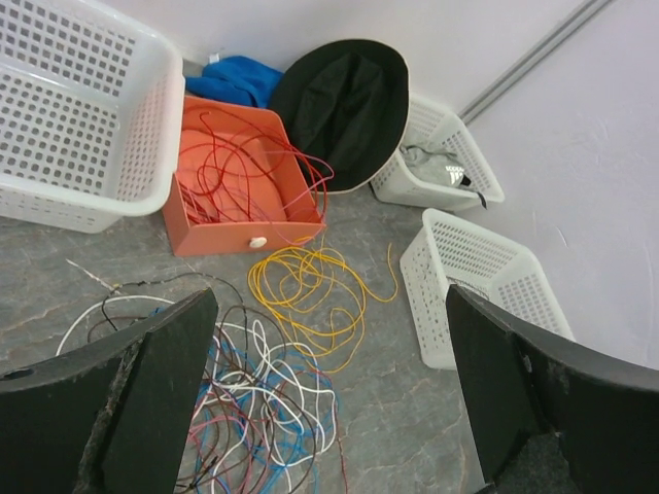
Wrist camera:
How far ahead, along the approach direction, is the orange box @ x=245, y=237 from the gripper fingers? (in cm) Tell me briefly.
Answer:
Estimated 22.9 cm.
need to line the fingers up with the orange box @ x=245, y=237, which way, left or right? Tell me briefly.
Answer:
Going by the photo, left.
